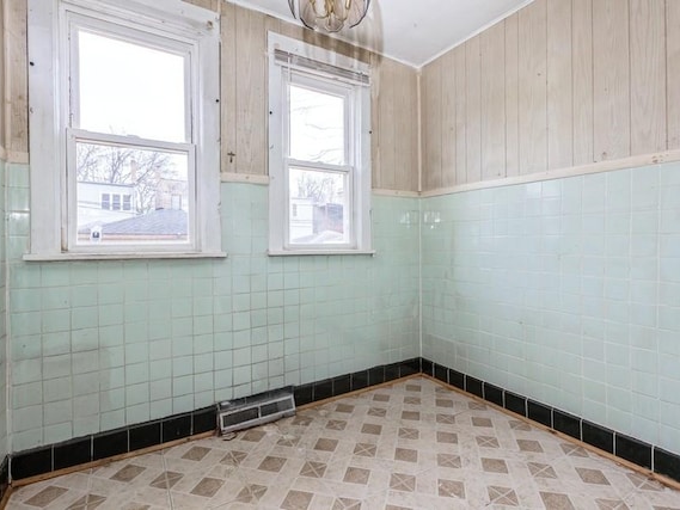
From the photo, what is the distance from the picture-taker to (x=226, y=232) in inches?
86.7

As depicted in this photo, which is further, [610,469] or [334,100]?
[334,100]

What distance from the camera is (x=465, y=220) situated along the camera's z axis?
2.61 m

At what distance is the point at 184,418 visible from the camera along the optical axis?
2075 mm

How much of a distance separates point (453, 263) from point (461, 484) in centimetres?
151

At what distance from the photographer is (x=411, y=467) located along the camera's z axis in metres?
1.74

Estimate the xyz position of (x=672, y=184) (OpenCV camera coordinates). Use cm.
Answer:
(151, -32, 158)

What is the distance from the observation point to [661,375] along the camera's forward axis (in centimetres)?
163

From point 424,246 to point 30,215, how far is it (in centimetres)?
247

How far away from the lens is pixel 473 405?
2401 millimetres

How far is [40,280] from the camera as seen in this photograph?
1.77 metres

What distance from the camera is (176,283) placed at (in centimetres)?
207

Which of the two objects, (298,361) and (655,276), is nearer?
(655,276)

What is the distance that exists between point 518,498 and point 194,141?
2410mm

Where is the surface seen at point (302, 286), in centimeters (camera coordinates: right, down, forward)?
(-25, 21, 247)

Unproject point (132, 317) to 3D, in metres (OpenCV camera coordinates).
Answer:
(-1.10, 0.33, 1.96)

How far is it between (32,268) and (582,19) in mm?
3061

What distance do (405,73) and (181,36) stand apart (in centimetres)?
168

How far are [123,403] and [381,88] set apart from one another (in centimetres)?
268

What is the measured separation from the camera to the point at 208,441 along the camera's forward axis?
205 cm
